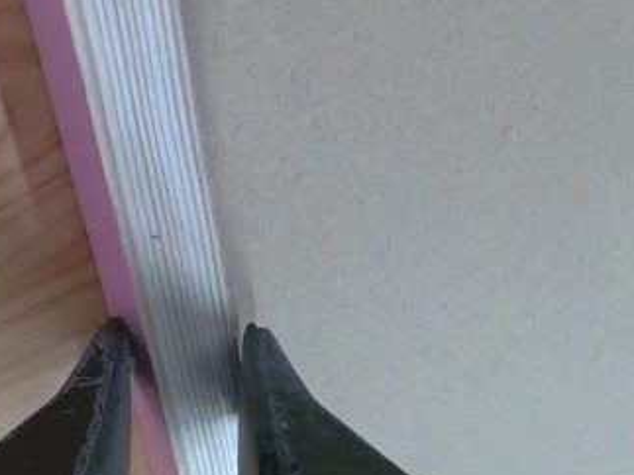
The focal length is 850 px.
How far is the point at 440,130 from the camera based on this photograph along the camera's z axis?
17.0 cm

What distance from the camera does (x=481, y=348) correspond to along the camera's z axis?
0.684ft

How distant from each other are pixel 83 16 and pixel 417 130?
0.07 metres

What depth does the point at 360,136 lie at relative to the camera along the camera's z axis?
0.16m

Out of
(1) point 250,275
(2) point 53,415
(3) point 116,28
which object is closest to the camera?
(2) point 53,415

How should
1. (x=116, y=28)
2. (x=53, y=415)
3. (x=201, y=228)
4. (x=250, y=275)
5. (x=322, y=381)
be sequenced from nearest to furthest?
(x=53, y=415) < (x=116, y=28) < (x=201, y=228) < (x=250, y=275) < (x=322, y=381)

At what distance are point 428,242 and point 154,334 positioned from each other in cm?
6.7

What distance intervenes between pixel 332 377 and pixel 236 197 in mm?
54

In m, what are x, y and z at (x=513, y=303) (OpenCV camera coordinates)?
(0.045, 0.015, 0.207)

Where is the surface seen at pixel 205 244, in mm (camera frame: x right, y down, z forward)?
(-19, 1, 141)

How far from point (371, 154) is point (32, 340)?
0.07 metres

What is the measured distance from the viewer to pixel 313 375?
0.18 meters

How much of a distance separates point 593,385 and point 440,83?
0.380ft

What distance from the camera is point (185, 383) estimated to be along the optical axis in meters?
0.15

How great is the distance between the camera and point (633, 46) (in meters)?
0.19

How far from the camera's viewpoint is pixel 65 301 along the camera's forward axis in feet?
0.47

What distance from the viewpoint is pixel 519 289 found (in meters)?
0.20

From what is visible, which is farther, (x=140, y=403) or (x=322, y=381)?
(x=322, y=381)

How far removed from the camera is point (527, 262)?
20.2 cm

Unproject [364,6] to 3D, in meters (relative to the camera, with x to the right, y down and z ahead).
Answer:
(0.008, -0.040, 0.148)

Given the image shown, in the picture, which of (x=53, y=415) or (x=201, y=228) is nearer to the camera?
(x=53, y=415)

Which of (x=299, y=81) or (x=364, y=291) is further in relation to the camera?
(x=364, y=291)
